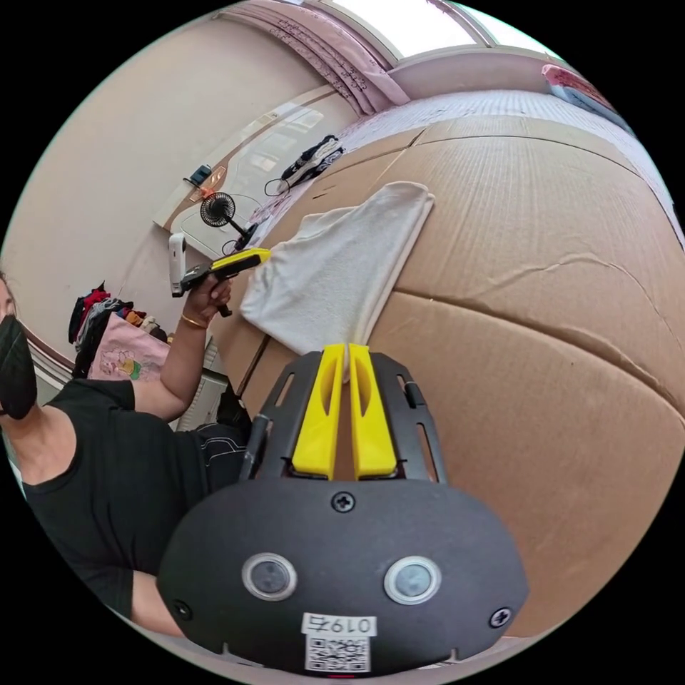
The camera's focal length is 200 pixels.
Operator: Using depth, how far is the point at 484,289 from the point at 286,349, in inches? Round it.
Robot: 16 inches
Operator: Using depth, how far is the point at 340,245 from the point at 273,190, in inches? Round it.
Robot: 77 inches
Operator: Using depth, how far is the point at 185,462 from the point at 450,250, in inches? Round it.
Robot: 31 inches
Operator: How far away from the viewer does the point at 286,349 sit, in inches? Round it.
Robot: 18 inches
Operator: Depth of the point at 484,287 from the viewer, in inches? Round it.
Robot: 9 inches
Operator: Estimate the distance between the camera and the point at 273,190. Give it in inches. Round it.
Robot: 63 inches
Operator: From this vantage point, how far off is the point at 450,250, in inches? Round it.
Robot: 11 inches
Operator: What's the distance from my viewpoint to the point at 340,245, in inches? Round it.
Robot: 17 inches
